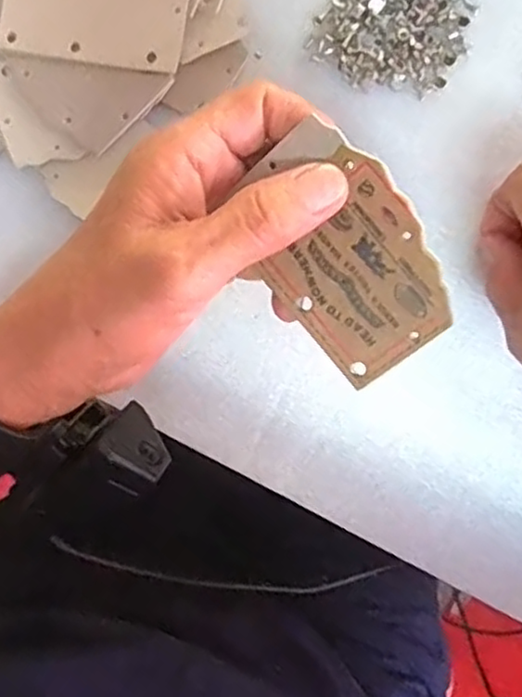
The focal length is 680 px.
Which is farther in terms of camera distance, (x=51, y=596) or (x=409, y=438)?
(x=51, y=596)

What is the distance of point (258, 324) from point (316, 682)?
19.7 cm

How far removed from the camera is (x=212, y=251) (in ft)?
0.679

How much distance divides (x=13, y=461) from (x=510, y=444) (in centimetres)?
21.1

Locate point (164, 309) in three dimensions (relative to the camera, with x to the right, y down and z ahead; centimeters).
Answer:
(-3.0, -1.2, 21.1)

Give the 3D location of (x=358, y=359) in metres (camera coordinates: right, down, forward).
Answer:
(0.034, 0.004, 0.246)

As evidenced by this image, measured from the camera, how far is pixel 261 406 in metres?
0.314

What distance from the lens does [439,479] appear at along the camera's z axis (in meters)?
0.310

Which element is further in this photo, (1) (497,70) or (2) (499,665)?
(2) (499,665)

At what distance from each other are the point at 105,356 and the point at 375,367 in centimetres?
9.4

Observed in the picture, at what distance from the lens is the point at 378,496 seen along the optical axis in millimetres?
310

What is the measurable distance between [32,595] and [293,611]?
0.474 ft

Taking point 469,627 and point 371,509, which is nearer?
point 371,509

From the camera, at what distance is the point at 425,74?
32.4cm

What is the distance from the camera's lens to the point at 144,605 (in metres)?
0.361

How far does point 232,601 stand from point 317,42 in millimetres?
296

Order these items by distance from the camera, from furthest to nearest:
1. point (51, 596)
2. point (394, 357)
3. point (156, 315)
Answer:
point (51, 596) → point (394, 357) → point (156, 315)

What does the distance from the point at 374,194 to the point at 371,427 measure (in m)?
0.122

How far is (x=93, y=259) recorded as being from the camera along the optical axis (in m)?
0.215

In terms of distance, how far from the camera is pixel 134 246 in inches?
8.21

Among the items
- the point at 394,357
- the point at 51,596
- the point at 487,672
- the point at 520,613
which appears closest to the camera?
the point at 394,357

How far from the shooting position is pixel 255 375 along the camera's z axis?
1.034 ft

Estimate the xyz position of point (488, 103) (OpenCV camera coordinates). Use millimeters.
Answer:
(107, -116, 325)
